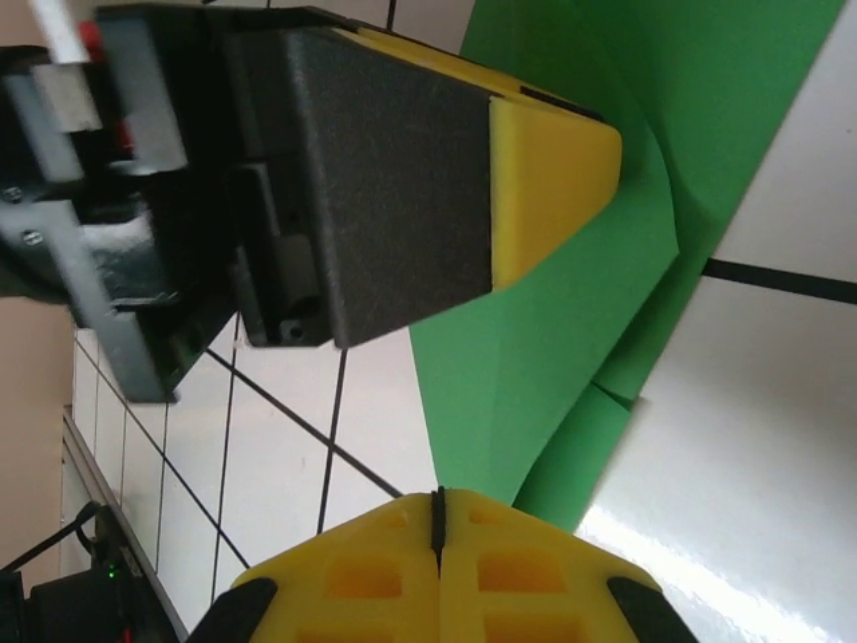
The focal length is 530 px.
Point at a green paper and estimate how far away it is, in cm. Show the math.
Pixel: (557, 489)
Edge pixels: (549, 443), (603, 470)
Span in pixels = sqrt((603 - 549)^2 + (470 - 443)^2) = 60 px
Physical span: about 1.6 cm
Distance from the camera = focal length * physical span / span in pixels = 530 * 1.6 / 60 = 14.1 cm
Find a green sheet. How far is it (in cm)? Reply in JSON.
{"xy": [698, 81], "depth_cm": 11.5}
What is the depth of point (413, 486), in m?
0.187
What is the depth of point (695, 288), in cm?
11.7
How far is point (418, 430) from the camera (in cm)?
18.5
